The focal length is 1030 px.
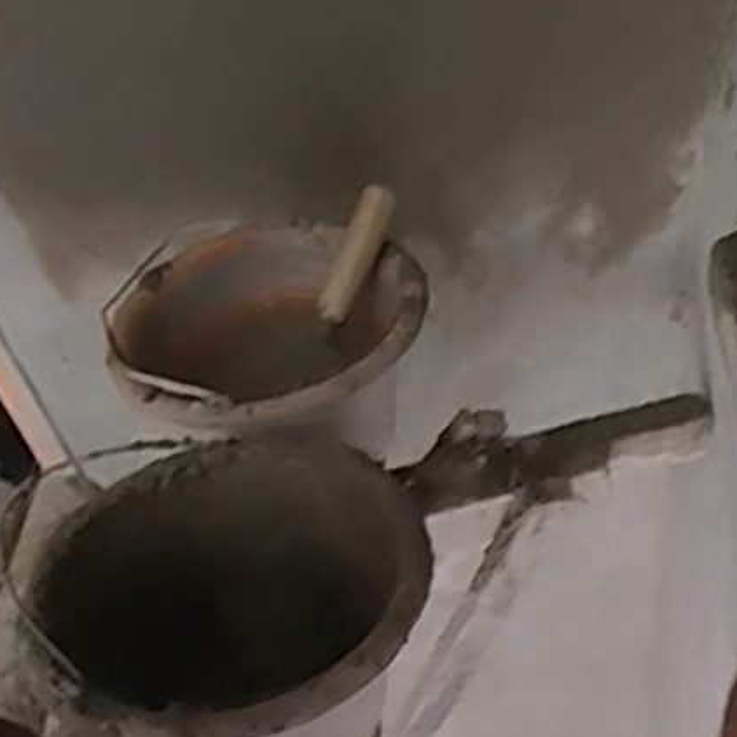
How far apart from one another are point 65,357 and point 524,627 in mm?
868

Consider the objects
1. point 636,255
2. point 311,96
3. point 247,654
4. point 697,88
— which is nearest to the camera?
point 247,654

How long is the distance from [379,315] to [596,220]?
33.9 cm

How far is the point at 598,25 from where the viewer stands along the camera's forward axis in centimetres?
99.2

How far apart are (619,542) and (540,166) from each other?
0.75 m

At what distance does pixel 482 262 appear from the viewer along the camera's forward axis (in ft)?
3.75

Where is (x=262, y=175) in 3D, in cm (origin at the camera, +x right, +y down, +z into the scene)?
(-12.4, -23.4, 132.0)

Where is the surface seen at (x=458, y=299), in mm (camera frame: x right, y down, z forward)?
(106, -76, 1174)

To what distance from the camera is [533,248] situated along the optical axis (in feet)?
3.68

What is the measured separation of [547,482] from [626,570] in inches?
29.50

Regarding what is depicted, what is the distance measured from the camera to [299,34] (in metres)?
1.17

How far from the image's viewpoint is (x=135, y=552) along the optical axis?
2.505 ft

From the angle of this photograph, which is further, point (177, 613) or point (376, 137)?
point (376, 137)

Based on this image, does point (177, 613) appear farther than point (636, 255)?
No

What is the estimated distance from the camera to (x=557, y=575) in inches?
64.68

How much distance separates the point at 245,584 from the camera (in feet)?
2.48

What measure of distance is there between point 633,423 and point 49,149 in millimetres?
743

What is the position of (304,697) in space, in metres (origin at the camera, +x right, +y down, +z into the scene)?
(-0.035, 0.187, 0.575)

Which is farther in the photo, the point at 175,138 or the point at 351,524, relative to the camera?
the point at 175,138

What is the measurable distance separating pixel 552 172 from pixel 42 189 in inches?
25.08

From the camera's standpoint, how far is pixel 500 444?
3.335 feet

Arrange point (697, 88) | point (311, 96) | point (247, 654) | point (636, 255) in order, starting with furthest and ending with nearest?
point (311, 96)
point (636, 255)
point (697, 88)
point (247, 654)

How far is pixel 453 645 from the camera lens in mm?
1045
